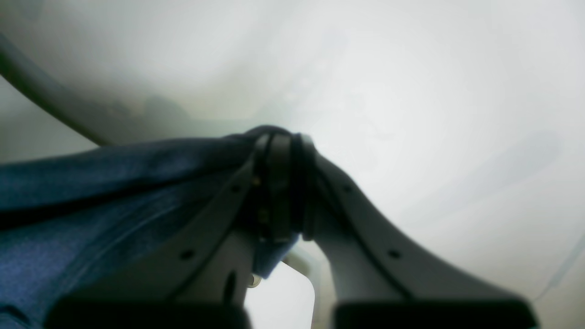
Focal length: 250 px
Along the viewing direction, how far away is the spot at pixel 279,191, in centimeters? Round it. The spot at pixel 279,191 sits about 10 centimeters away.
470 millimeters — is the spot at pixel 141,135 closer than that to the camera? no
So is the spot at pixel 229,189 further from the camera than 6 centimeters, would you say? yes
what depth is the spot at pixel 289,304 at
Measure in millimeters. Close to 686 millimeters.
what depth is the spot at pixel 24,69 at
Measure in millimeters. 558 millimeters from the camera.
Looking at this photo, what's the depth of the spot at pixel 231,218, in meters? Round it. Its depth is about 0.07 meters.
